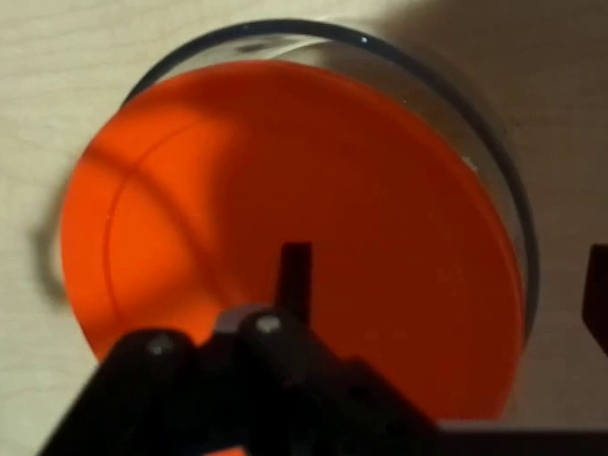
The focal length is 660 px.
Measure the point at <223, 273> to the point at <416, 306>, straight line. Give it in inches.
2

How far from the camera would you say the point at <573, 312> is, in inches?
10

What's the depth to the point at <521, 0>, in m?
0.23

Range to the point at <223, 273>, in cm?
18

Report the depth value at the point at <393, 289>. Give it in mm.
169

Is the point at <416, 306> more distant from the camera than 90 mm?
Yes.

